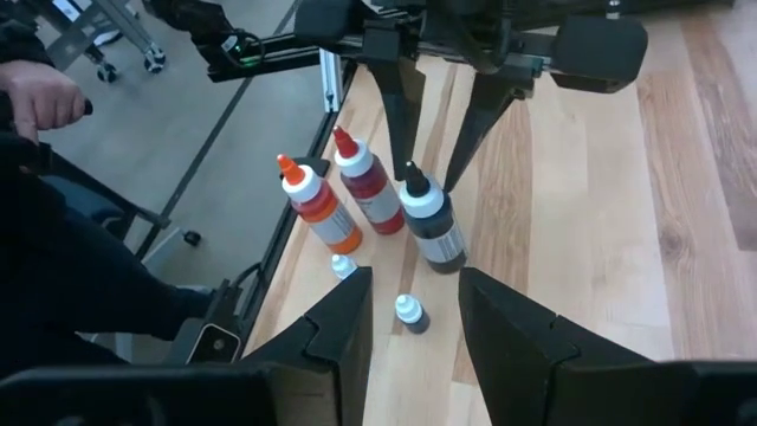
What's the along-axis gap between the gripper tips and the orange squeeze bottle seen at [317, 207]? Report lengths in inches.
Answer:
Still 7.6in.
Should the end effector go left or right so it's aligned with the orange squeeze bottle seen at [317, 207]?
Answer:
Confirmed: left.
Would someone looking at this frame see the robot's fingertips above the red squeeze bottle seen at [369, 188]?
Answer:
No.
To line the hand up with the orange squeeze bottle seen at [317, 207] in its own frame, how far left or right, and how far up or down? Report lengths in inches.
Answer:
It's 2.4in to the left and 1.8in down in the gripper's frame.
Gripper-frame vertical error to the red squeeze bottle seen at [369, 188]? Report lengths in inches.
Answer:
The up/down move of the end effector in its own frame that lines it up with the red squeeze bottle seen at [369, 188] is 1.2in down.
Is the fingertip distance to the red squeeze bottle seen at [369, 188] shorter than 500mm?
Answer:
yes
